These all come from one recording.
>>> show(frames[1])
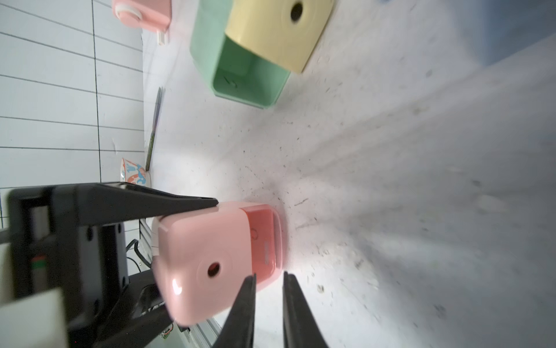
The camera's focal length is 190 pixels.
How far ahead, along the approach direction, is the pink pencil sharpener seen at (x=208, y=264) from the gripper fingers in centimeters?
1.7
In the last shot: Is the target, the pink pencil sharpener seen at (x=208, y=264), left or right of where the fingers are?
left
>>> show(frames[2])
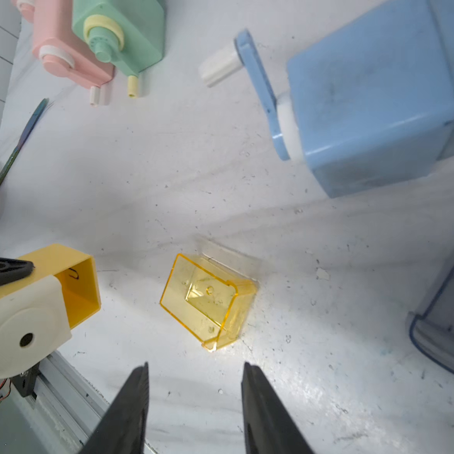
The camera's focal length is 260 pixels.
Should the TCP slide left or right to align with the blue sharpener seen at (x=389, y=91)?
right
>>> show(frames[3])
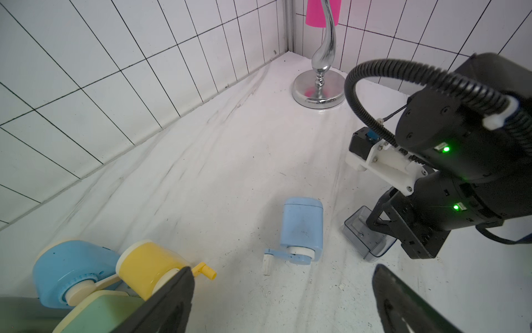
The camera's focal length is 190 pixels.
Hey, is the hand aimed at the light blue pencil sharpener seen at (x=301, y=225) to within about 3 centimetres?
No.
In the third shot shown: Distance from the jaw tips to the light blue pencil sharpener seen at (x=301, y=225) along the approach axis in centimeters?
11.1
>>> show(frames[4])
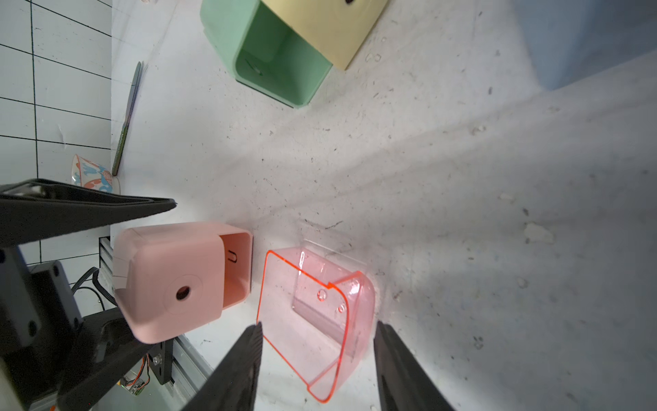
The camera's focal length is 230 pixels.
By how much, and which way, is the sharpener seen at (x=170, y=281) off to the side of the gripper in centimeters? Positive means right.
-8.7
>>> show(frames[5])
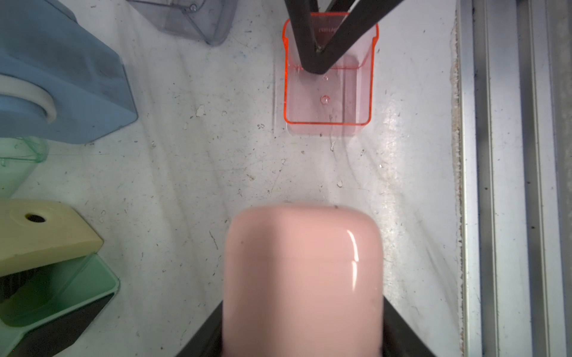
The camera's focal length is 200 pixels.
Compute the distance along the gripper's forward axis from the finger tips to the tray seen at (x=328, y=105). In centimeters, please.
8.5
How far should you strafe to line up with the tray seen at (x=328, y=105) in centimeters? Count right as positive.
2.3
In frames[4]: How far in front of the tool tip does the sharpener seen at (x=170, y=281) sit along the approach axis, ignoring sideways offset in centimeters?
3.8
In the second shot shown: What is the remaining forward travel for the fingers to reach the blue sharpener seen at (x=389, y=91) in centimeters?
4.4
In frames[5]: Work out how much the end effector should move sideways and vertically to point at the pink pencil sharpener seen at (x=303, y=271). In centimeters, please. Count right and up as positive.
(0.2, 4.0)
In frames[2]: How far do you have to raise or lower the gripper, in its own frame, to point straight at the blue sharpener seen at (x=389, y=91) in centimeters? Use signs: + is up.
8.8
